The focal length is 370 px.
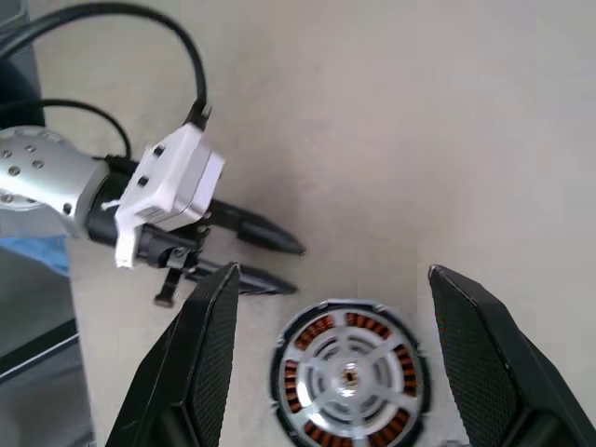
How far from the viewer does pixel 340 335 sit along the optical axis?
21.6 centimetres

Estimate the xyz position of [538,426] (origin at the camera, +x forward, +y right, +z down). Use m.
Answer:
(0.061, 0.042, 0.035)

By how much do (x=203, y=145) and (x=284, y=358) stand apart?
0.132m

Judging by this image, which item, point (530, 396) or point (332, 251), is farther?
point (332, 251)

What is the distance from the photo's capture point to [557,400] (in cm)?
6.1

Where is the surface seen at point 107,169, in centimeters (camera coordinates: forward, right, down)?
(21.6, -10.9, -3.1)

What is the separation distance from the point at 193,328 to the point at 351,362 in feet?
0.508

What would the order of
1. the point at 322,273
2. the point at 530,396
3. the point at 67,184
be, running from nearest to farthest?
the point at 530,396 → the point at 67,184 → the point at 322,273

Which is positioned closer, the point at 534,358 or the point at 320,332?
the point at 534,358

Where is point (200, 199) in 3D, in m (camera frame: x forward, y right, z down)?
(0.188, -0.047, -0.012)

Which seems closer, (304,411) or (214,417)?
(214,417)

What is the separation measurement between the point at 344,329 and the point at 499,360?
0.154 meters

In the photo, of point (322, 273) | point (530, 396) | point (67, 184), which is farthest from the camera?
point (322, 273)

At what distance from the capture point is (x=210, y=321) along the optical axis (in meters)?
0.077

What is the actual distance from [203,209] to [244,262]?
8.8 cm

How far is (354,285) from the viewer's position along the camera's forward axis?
0.247 metres

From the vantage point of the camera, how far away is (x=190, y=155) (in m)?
0.185

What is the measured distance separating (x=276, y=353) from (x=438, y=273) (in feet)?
0.487

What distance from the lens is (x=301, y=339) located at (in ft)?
0.734

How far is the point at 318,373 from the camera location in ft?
0.687

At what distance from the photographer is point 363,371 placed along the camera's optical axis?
0.203 metres

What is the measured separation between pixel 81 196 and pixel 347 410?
0.605 ft

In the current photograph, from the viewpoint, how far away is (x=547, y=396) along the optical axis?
6.2cm
